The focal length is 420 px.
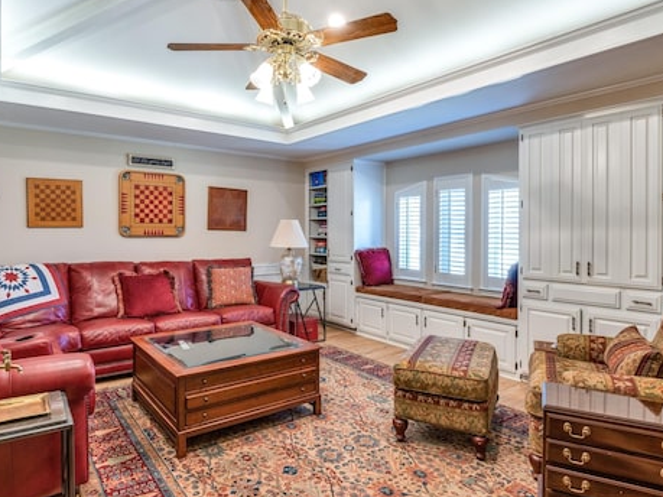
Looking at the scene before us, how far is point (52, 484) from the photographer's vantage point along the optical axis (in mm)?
1889

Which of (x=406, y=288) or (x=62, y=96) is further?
(x=406, y=288)

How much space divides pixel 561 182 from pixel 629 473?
8.07 ft

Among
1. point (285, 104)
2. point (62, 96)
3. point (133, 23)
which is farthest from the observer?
point (285, 104)

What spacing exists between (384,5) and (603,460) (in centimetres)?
275

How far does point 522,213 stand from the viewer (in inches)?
152

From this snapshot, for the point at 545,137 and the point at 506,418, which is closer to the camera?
the point at 506,418

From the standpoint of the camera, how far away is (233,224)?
218 inches

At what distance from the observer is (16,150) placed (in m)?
3.99

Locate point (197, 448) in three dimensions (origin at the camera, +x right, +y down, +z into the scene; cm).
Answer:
(-81, 120, 248)

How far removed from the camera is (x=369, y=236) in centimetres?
566

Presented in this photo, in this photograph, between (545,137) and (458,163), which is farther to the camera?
(458,163)

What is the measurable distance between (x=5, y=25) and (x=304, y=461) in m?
3.35

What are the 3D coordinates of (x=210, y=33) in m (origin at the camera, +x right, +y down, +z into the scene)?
(-0.93, -1.63, 3.12)

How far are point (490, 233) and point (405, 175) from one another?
140cm

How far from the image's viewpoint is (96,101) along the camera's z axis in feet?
12.0

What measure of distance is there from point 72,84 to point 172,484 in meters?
3.46

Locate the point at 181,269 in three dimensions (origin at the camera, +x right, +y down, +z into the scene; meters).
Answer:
(-1.69, 0.23, 4.59)

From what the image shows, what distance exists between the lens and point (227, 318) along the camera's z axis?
421cm

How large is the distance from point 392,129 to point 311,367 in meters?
2.70

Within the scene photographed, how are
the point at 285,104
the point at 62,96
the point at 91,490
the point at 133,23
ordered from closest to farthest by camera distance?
the point at 91,490 → the point at 133,23 → the point at 62,96 → the point at 285,104

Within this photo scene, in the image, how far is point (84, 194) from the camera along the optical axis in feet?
14.4

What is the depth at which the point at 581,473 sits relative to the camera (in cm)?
179
